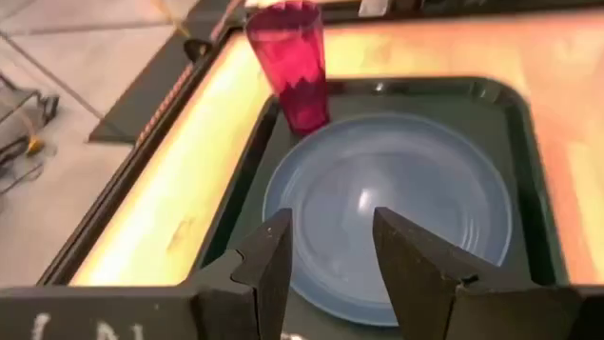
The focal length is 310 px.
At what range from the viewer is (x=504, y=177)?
1.181 ft

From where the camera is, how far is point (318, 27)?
1.155 ft

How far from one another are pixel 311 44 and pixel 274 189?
175mm

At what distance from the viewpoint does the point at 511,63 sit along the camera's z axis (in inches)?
18.64

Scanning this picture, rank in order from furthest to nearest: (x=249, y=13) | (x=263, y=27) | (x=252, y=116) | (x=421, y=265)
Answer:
(x=249, y=13) > (x=252, y=116) > (x=263, y=27) > (x=421, y=265)

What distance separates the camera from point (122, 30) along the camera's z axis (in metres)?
2.893

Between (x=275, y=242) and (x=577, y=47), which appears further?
(x=577, y=47)

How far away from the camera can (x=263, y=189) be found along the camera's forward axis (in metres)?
0.420

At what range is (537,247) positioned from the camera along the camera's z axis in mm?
295

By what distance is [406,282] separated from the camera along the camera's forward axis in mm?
79

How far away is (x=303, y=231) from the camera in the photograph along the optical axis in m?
0.362

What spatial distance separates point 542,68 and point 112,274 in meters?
0.670

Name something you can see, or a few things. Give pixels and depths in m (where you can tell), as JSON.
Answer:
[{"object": "cup", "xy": [287, 64], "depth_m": 0.364}, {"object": "plate", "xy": [393, 204]}]

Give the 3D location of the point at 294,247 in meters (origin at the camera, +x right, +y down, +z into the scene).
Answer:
(-0.008, 0.086, 0.344)

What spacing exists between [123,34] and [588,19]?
10.829 feet

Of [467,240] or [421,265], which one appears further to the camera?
[467,240]

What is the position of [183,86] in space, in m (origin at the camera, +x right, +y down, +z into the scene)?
(-0.226, -0.159, 0.587)

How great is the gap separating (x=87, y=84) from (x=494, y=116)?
282.6cm
